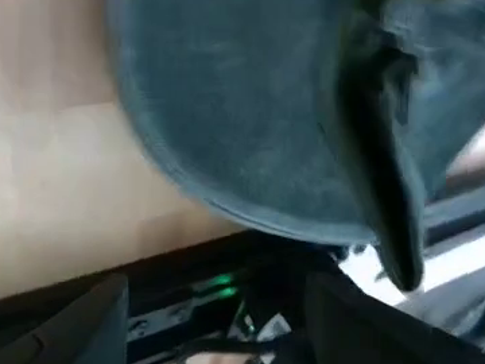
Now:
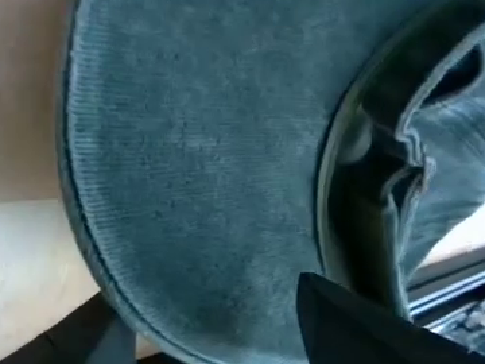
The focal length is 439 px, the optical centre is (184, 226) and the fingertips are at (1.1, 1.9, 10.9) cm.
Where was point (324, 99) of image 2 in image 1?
[321, 2]
